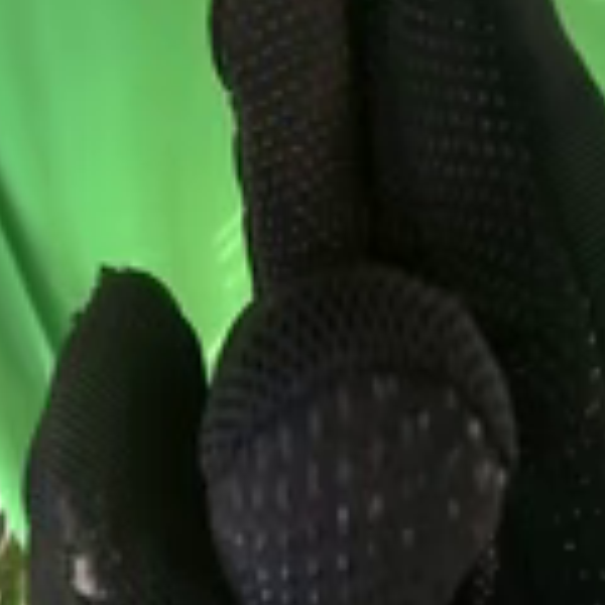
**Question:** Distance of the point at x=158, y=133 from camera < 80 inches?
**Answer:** Yes.

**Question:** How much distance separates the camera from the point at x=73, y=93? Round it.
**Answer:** 108 centimetres.

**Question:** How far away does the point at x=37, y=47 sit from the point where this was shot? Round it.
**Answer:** 107 centimetres.

